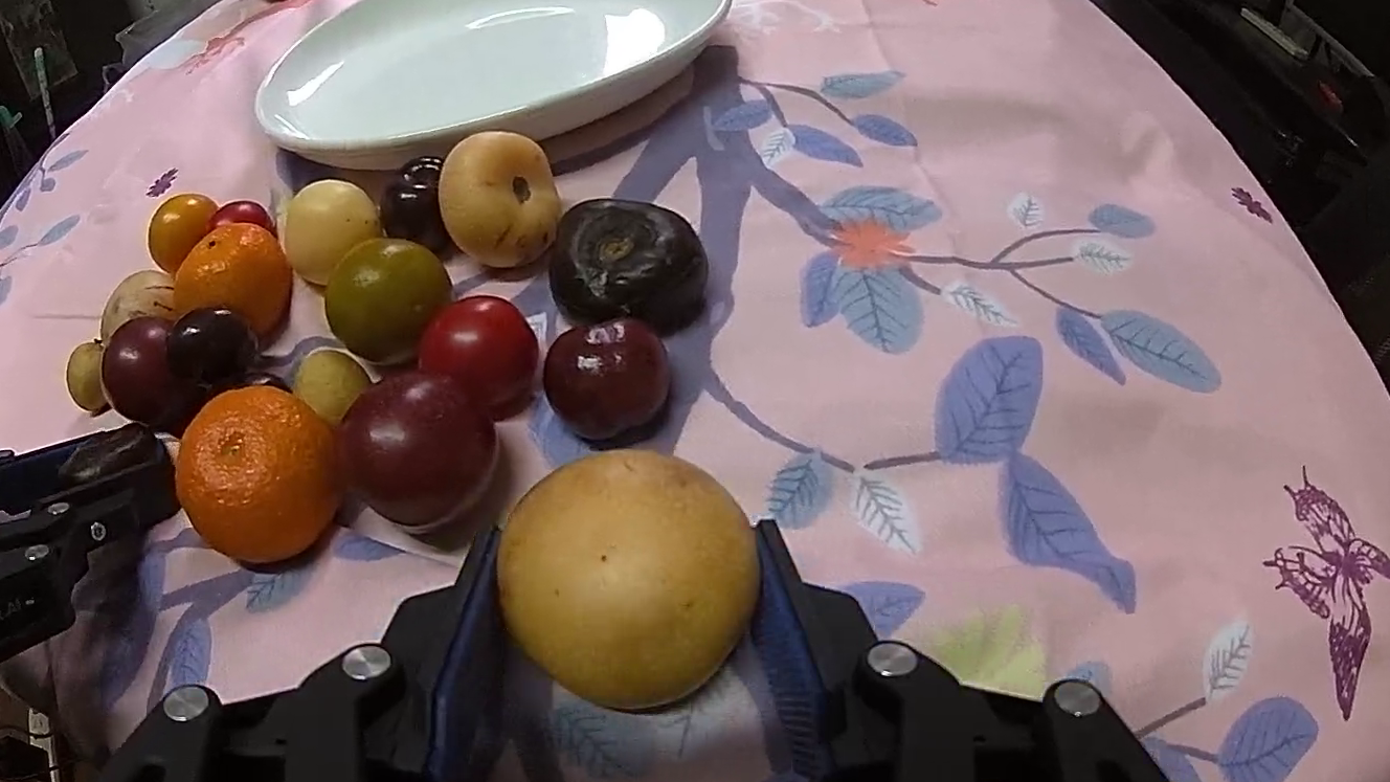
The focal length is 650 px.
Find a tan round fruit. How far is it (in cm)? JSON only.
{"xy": [626, 573], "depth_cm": 9.4}
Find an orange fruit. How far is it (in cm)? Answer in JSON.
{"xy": [260, 460], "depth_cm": 13.2}
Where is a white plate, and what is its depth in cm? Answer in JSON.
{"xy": [538, 44], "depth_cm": 31.5}
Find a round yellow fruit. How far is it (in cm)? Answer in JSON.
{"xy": [329, 219], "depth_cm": 19.9}
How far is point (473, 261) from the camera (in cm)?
21.8
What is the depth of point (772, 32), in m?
0.304
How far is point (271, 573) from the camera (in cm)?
13.9
